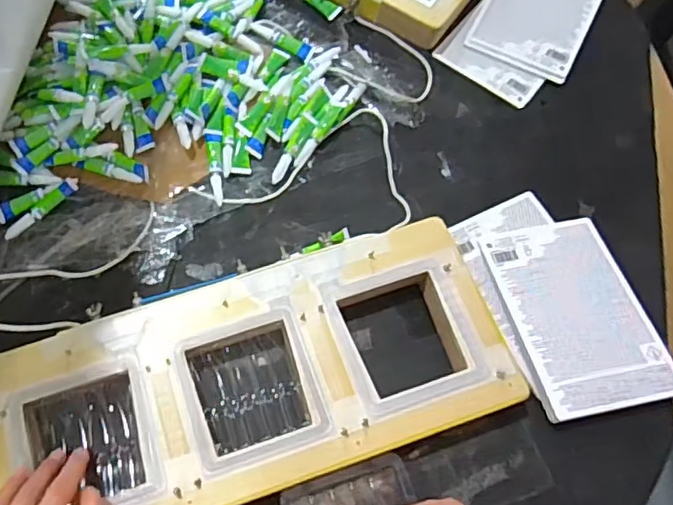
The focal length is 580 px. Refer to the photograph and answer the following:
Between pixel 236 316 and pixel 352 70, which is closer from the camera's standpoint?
pixel 236 316

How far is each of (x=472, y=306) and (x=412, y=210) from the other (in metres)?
0.12

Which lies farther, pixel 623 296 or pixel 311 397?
pixel 623 296

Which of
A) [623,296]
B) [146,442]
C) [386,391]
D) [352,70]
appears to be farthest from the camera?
[352,70]

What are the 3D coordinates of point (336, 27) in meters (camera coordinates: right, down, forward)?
(-0.002, -0.263, 0.660)

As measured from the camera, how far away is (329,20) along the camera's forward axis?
66.0 centimetres

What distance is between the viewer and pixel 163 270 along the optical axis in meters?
0.53

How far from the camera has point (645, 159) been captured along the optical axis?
25.77 inches

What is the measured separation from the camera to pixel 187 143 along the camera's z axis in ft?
1.84

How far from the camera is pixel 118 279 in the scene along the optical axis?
0.52m

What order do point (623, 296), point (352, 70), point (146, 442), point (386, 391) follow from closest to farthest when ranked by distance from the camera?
point (146, 442) → point (386, 391) → point (623, 296) → point (352, 70)

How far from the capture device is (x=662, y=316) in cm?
57.9

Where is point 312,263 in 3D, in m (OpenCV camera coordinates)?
(-0.023, 0.008, 0.517)

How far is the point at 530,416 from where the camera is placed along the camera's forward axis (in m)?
0.54

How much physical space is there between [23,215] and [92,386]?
190 mm

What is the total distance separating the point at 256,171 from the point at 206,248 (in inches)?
3.76

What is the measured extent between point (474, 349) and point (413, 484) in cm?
11.9

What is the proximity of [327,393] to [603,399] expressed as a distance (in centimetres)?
23.2

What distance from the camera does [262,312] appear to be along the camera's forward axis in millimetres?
498

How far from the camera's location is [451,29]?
0.67 metres

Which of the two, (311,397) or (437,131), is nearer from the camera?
(311,397)

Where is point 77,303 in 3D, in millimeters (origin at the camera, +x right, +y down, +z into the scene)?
(-240, 47, 511)

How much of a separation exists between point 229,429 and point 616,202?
0.45m
